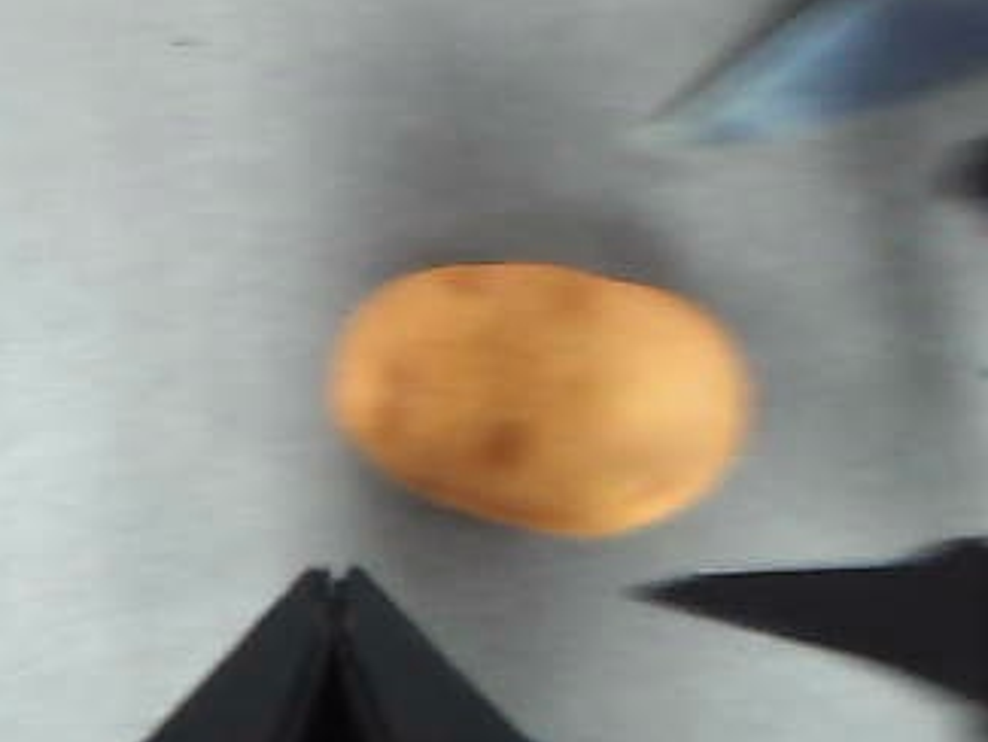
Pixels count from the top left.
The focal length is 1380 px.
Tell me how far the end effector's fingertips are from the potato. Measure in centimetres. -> Around 18.4 centimetres
